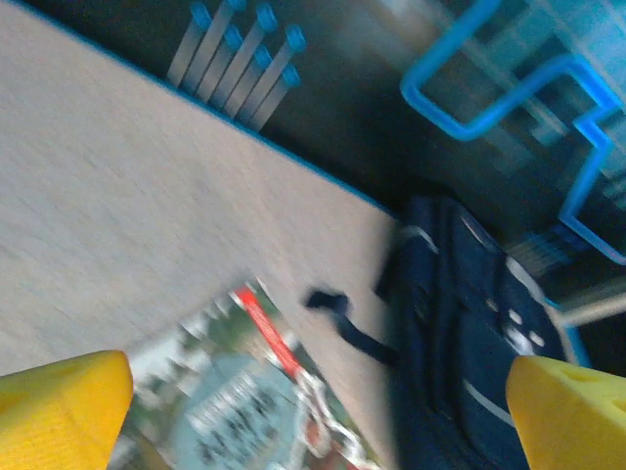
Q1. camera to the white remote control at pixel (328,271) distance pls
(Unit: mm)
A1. No white remote control in this image.

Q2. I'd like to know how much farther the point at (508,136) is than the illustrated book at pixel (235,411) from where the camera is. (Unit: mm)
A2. 207 mm.

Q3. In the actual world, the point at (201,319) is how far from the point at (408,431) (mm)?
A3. 219 mm.

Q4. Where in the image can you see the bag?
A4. (469,313)

